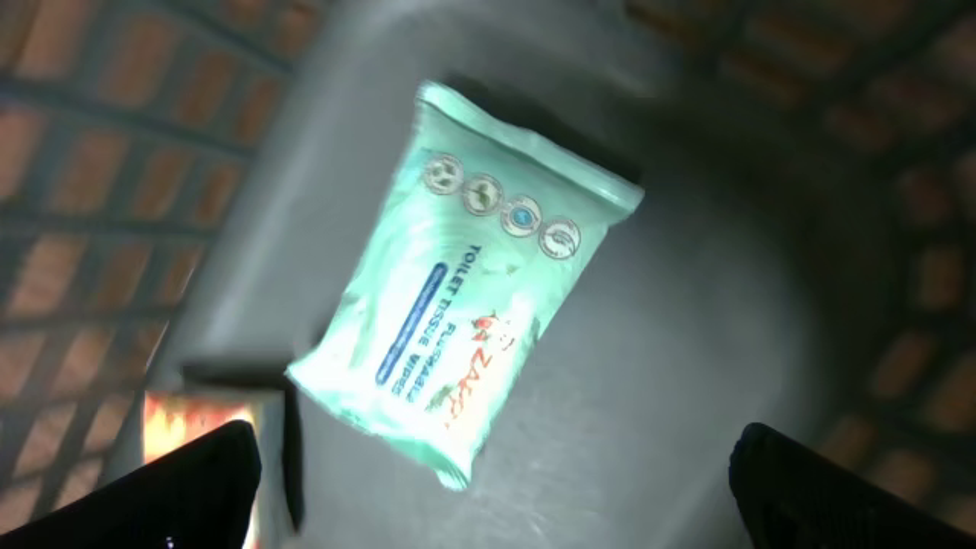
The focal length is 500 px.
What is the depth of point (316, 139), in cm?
20.7
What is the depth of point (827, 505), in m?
0.07
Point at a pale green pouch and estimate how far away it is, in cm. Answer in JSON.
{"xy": [499, 212], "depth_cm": 18.0}
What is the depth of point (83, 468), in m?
0.21
